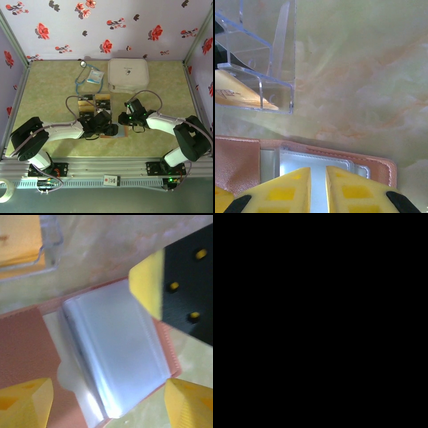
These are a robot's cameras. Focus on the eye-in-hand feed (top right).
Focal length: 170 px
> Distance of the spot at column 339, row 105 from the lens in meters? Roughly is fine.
approximately 0.11 m
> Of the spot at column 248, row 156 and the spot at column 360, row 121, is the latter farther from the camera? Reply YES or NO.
NO
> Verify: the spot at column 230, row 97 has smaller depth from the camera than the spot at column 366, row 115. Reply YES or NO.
NO
